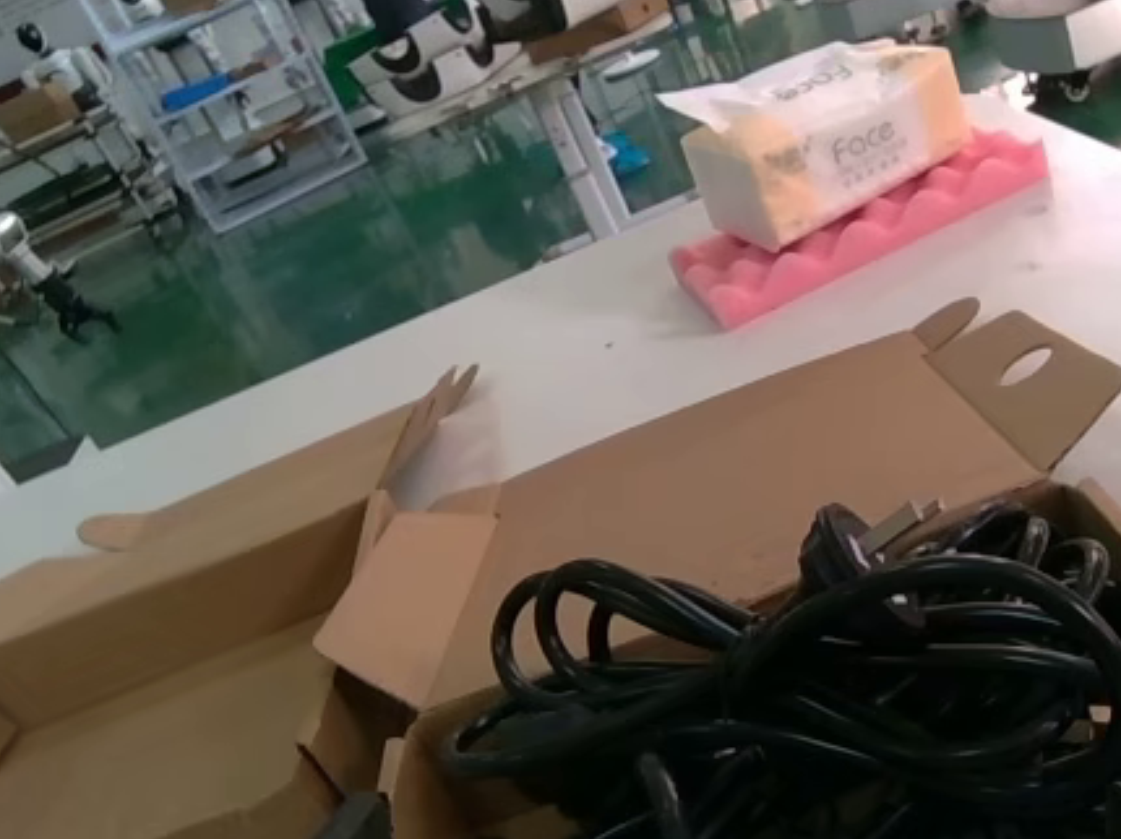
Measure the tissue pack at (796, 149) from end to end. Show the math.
Real size ≈ 16.9 cm
Edge pixels: (697, 180), (961, 98)
Apparent size = sqrt((961 - 697)^2 + (180 - 98)^2) = 276 px
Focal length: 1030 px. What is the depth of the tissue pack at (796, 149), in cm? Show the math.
Distance = focal length * real size / apparent size = 1030 * 16.9 / 276 = 63.1 cm
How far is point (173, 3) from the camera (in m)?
4.805
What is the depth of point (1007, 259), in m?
0.561
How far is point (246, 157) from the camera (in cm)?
512.7
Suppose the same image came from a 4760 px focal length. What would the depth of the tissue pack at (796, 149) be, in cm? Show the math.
Distance = focal length * real size / apparent size = 4760 * 16.9 / 276 = 291.5 cm
